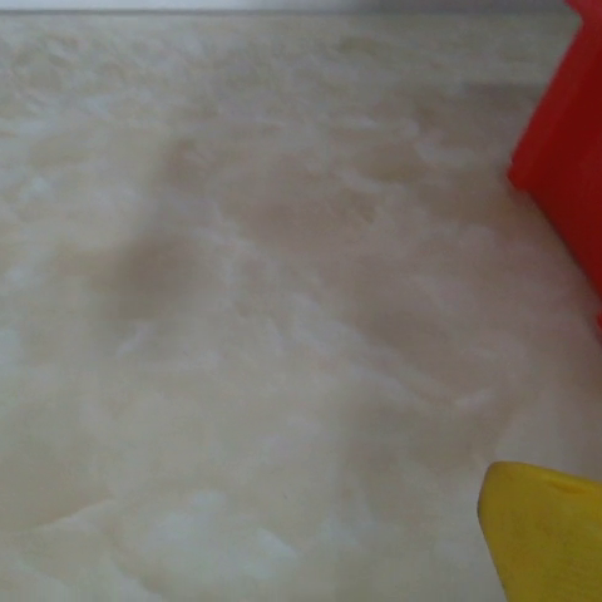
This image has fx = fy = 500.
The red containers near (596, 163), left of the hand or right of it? Right
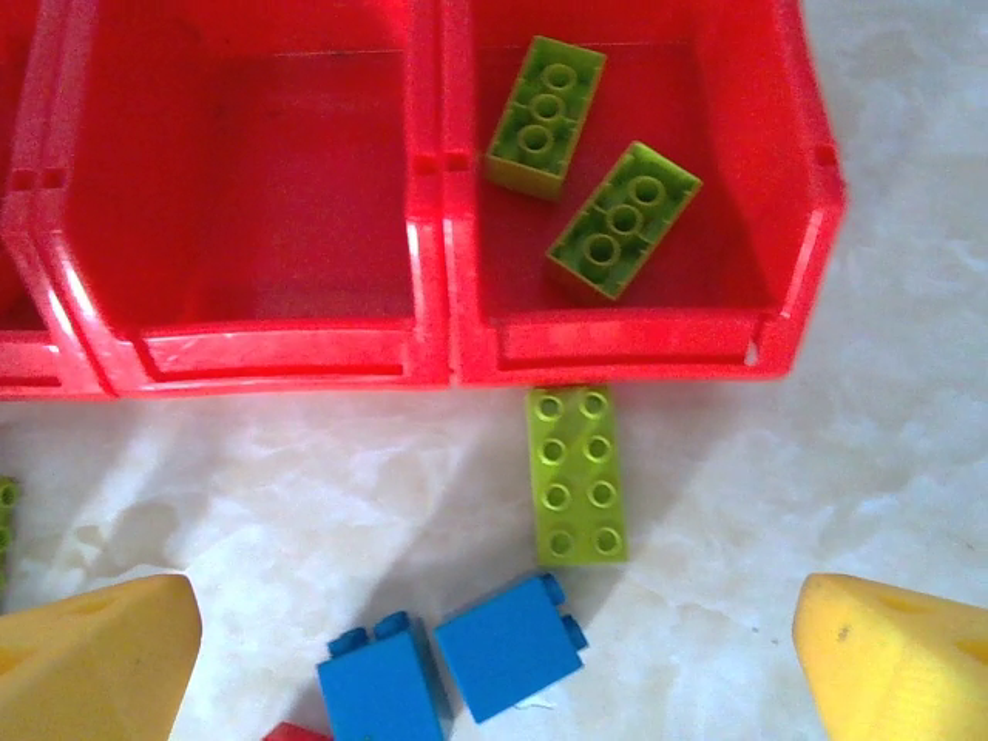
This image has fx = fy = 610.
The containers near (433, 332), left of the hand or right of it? Left
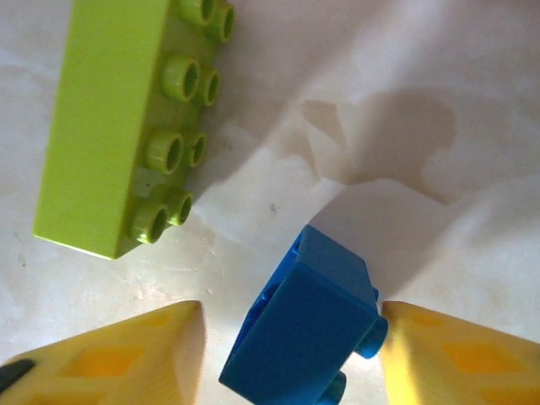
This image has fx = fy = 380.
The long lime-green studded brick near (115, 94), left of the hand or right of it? Left
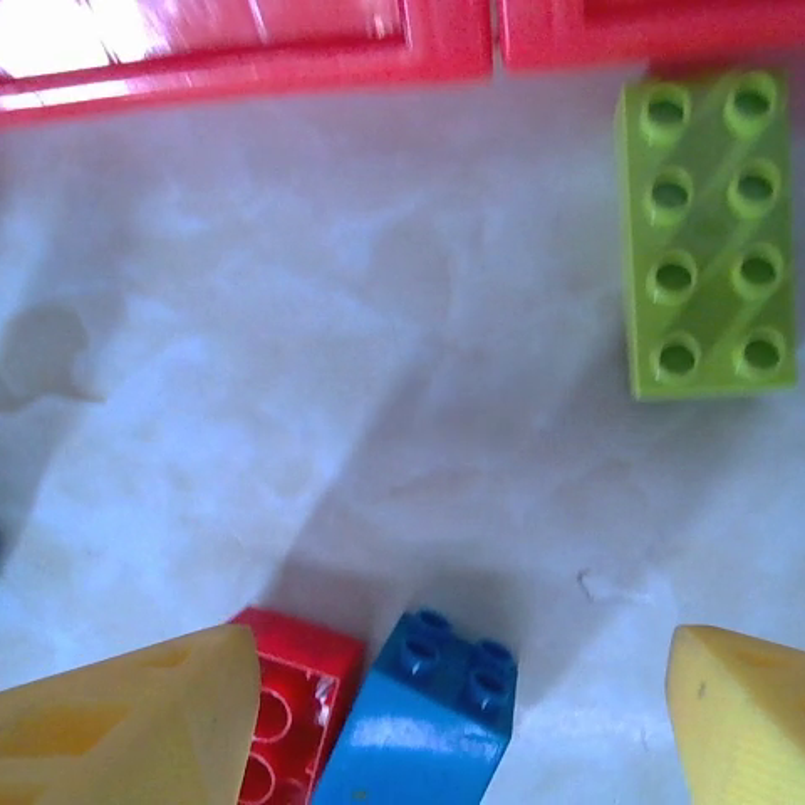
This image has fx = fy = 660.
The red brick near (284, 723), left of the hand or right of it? Left
